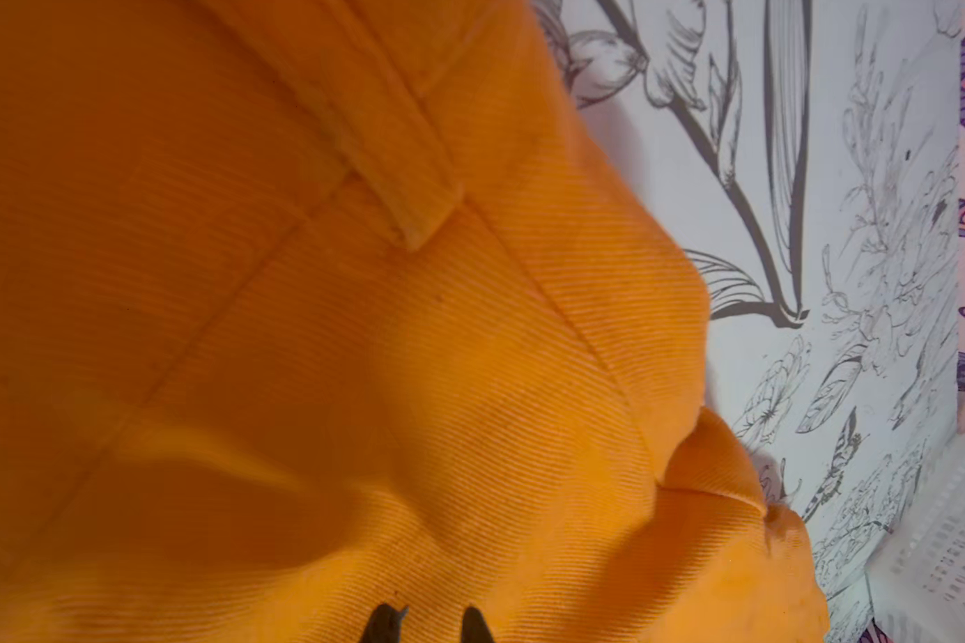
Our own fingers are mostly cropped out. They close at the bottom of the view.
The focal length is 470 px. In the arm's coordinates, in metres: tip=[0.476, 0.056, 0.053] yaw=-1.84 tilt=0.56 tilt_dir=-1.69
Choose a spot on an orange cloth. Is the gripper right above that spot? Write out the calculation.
Orange cloth: pixel (246, 316)
Going straight down, the gripper lands at: (401, 587)
Offset right in the image ≈ -0.025 m
Offset up in the image ≈ 0.064 m
Image right, in the arm's axes = (cos(yaw), sin(yaw)) = (cos(-1.84), sin(-1.84)) = (-0.266, -0.964)
Image up, in the arm's axes = (-sin(yaw), cos(yaw)) = (0.964, -0.266)
Move = offset right * image right + offset up * image up = -0.025 * (-0.266, -0.964) + 0.064 * (0.964, -0.266) = (0.068, 0.007) m
New position = tip + move = (0.476, 0.056) + (0.068, 0.007) = (0.544, 0.063) m
Length of the move = sqrt(0.068^2 + 0.007^2) = 0.068 m
Lined up (within 0.02 m)? 0.068 >= 0.02, so no
